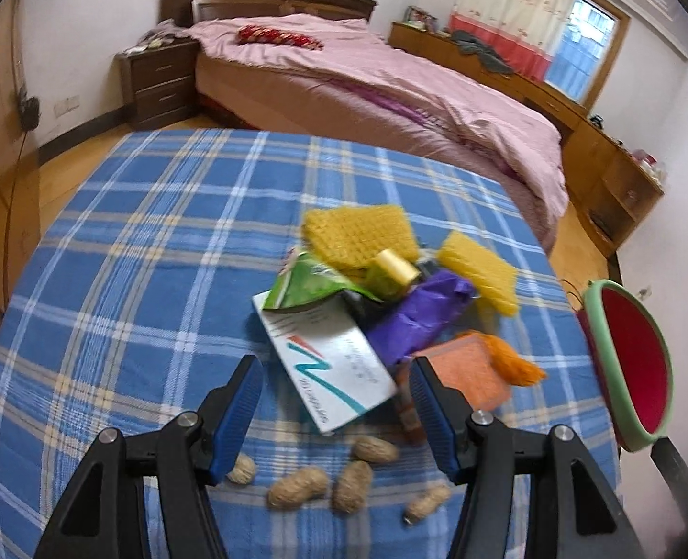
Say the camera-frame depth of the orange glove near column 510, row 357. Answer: Estimated at 145mm.
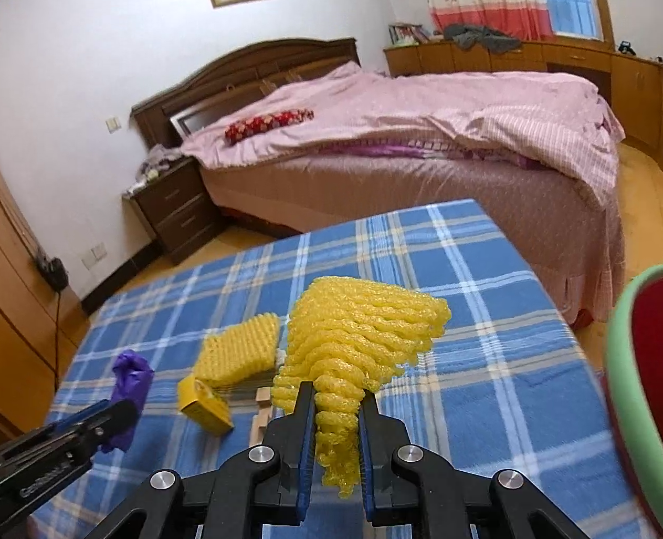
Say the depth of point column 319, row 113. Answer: Estimated at 1513mm.
